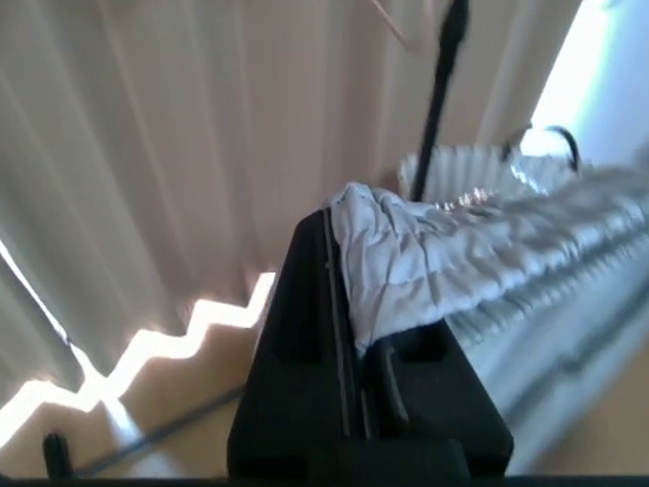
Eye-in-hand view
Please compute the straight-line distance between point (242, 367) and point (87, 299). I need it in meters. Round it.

Roughly 0.40 m in a straight line.

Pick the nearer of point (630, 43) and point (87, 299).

Point (87, 299) is the nearer one.

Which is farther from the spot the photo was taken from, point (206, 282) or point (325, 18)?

Point (206, 282), it's more distant.

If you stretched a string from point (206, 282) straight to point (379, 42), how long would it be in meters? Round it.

I'd say 0.62 m.

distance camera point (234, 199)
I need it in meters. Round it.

Looks like 0.91 m.

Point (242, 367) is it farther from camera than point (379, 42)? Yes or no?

Yes.

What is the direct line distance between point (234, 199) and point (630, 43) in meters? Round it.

It's about 1.03 m.

